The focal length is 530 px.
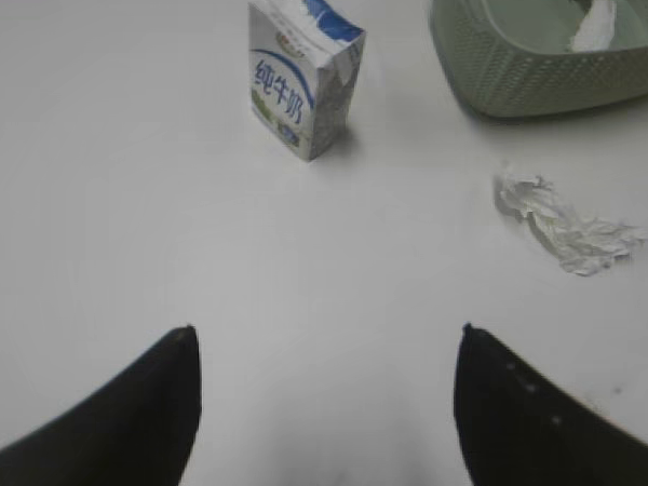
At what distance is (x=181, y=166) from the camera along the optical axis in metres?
0.38

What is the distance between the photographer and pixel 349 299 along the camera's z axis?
349 mm

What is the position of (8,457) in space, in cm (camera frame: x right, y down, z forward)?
(-4.1, 2.8, 7.0)

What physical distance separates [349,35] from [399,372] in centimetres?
20.4

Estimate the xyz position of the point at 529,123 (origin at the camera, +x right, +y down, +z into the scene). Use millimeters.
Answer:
(160, -93, 414)

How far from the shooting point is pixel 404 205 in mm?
379

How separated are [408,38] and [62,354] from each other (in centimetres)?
35.1

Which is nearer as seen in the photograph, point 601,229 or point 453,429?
point 453,429

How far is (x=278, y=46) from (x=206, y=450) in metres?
0.24

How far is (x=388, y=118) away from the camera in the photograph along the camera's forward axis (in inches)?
16.03

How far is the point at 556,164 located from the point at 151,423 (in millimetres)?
382

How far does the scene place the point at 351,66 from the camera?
0.31 meters

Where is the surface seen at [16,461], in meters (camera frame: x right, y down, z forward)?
(-0.040, 0.028, 0.069)

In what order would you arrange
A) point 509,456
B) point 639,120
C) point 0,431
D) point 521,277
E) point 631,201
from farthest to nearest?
point 639,120 → point 631,201 → point 521,277 → point 0,431 → point 509,456

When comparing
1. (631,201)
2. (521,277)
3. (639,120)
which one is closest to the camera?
(521,277)

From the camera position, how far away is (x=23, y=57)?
1.332ft

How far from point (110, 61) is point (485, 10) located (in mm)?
279

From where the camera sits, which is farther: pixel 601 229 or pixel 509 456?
pixel 601 229

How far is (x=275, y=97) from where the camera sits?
35.5cm

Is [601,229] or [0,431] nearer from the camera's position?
[0,431]

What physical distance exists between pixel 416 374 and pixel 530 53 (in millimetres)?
208

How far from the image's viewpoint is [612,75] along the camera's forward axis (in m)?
0.34

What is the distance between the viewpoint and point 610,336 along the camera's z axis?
0.35 meters
